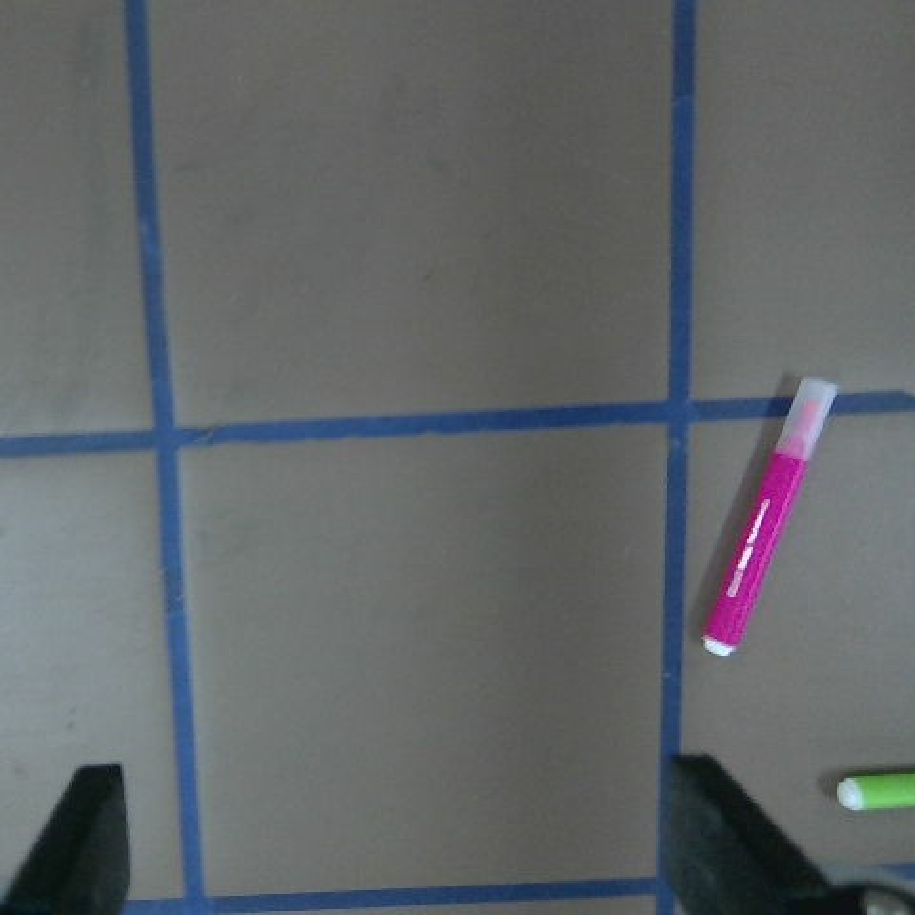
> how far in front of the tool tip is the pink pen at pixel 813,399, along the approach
Around 25.1 cm.
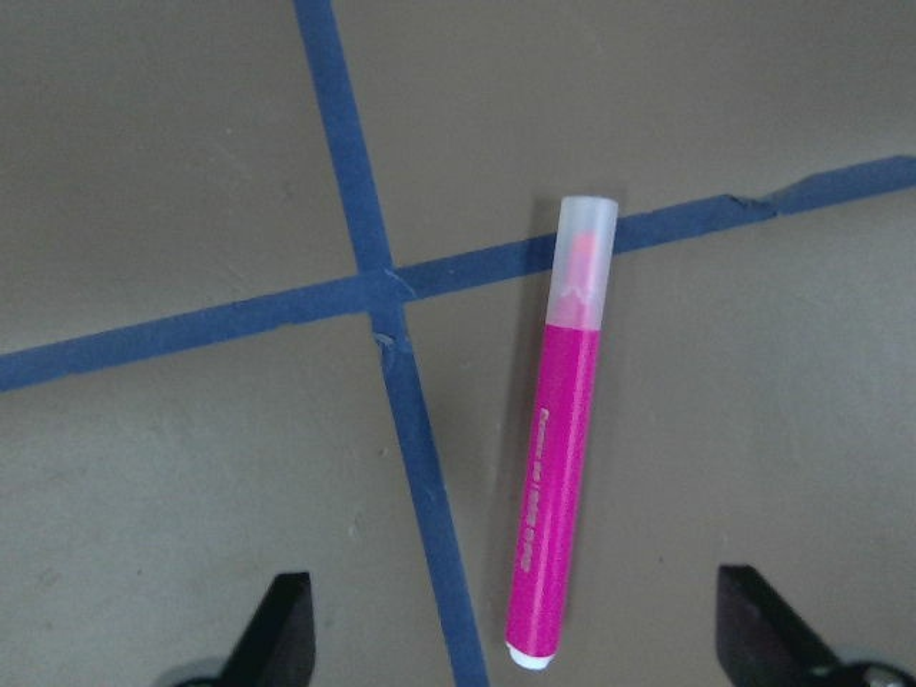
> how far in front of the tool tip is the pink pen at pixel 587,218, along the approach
Around 2.8 cm.
